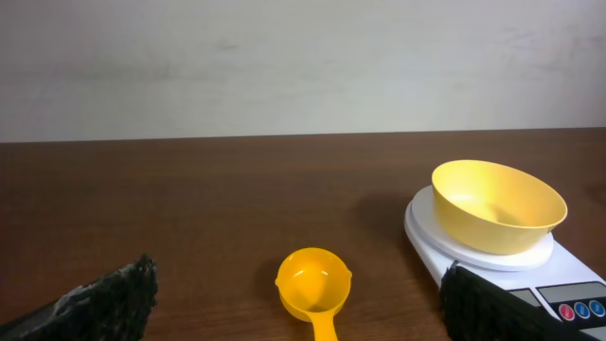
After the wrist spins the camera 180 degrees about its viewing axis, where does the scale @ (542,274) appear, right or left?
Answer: Left
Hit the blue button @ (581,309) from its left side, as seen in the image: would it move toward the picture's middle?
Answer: No
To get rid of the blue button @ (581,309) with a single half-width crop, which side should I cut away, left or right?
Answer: Right
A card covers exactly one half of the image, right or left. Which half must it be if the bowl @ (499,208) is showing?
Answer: Left
